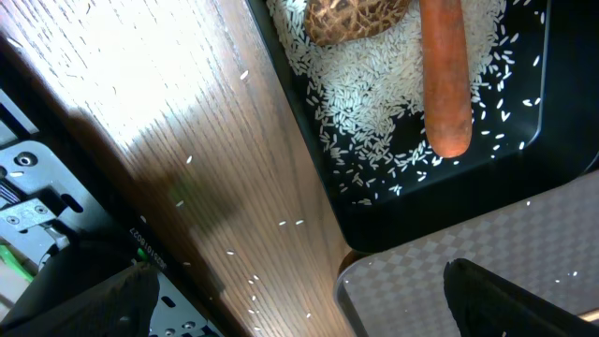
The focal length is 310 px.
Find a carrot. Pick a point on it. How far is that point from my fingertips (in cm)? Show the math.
Where the fingertips would meet: at (298, 276), depth ≈ 9.5 cm
Carrot: at (447, 112), depth ≈ 18.9 cm
Forward = object depth − fingertip depth = 18.9 − 9.5 = 9.4 cm
Right of the fingertips ≈ 9.2 cm
Down from the fingertips ≈ -6.9 cm
Distance = √(forward² + right² + down²) = √(9.4² + 9.2² + (-6.9)²) = 14.9 cm
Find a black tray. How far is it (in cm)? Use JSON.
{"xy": [471, 187], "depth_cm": 24.4}
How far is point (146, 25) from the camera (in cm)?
16.9
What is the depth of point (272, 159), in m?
0.224
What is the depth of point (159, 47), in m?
0.176
